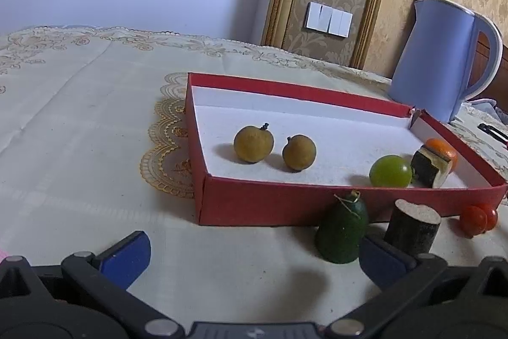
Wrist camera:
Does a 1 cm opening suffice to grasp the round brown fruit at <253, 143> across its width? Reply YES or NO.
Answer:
NO
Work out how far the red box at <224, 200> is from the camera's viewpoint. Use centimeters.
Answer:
16.7
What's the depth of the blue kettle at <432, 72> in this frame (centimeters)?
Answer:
49.5
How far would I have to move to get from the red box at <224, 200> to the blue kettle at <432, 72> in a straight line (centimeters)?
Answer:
50.5
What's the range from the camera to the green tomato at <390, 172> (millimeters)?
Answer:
227
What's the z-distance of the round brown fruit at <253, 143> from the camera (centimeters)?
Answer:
23.1
